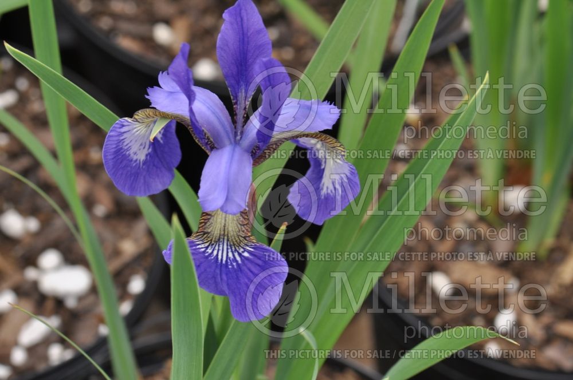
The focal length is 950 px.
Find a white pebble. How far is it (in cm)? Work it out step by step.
Location: (65, 281)
Edge pixels: (38, 285), (91, 278)
Size in the image = sqrt((91 - 38)^2 + (285 - 278)^2) = 53 px
Real size ≈ 1.7 cm
Distance from the camera = focal length * real size / size in the image = 950 * 1.7 / 53 = 30.5 cm
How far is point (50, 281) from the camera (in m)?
0.30
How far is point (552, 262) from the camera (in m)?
0.29
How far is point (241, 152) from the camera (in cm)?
17.7
